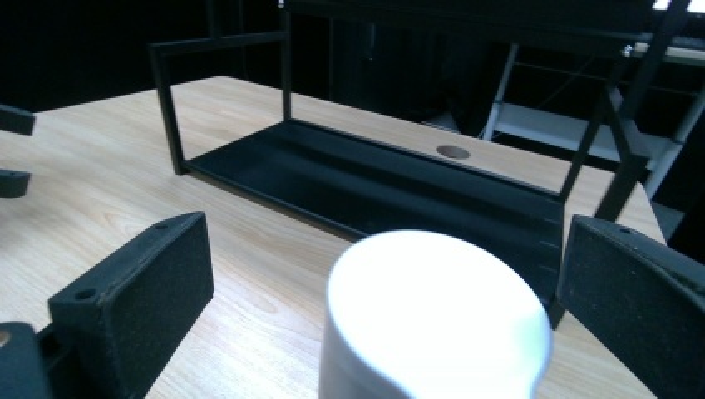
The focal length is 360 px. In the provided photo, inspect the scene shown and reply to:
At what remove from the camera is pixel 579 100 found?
4.593ft

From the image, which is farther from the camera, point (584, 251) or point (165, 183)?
point (165, 183)

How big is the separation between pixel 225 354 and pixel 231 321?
0.021 metres

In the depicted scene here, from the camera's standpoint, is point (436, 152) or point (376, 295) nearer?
point (376, 295)

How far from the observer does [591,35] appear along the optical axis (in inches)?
10.69

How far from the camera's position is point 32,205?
0.917ft

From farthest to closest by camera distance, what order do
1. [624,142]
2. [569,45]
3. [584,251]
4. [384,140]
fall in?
[384,140] → [569,45] → [624,142] → [584,251]

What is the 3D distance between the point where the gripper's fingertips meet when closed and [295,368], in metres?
0.114

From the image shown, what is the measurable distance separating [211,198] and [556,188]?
1.149 ft

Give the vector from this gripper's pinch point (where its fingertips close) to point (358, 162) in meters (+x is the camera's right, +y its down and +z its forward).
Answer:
(-0.002, -0.047, 0.277)

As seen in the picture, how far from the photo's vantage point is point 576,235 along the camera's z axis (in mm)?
85

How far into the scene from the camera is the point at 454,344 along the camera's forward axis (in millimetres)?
76

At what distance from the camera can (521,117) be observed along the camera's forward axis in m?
1.495

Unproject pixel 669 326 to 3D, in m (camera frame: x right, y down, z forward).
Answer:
(0.056, 0.022, 0.063)

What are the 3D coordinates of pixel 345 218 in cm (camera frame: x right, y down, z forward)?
(-0.6, 1.6, 29.2)

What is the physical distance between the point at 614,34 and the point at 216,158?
355mm

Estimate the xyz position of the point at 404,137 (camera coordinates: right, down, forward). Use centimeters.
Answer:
(7.0, -8.2, 48.0)

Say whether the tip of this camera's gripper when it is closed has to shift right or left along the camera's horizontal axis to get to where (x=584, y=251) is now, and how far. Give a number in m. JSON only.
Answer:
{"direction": "right", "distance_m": 0.045}

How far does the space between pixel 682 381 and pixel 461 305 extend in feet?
0.128

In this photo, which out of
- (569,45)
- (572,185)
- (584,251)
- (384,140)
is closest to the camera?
(584,251)

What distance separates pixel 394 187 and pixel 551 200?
15.9 cm

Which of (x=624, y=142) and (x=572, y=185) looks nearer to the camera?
(x=624, y=142)

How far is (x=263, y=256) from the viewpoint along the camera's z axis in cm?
25.4

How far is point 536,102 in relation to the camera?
148.3 centimetres

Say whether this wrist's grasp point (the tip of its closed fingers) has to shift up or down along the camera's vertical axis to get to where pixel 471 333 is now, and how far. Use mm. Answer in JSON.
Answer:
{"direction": "down", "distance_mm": 23}

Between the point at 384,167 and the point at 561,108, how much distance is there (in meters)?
1.378

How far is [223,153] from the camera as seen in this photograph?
375mm
